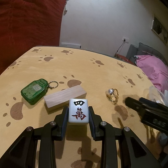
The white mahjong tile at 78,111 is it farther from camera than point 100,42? nope
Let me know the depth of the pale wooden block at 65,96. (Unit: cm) Its depth is about 15.7 centimetres.
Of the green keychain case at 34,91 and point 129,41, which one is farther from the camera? It would be point 129,41.
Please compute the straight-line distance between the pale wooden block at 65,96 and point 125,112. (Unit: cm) That's roughly 15.6 centimetres.
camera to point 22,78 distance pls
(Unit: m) It's 0.182 metres away.
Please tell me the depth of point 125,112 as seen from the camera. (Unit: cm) Around 17.7 centimetres.
